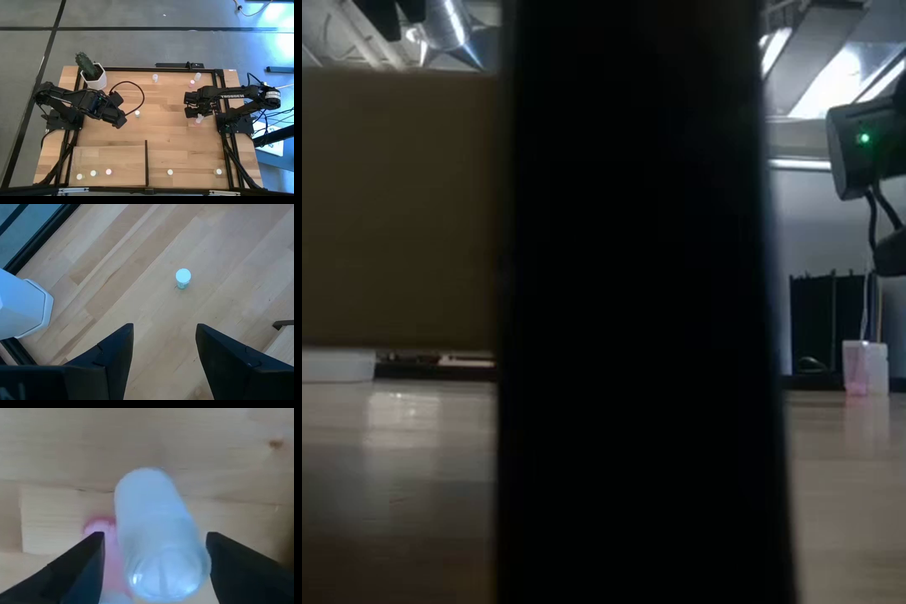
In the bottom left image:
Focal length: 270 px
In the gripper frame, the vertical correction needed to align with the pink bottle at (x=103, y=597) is 1.3 cm down.
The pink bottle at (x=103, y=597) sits 9.6 cm from the camera.
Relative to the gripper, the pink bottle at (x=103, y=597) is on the left.
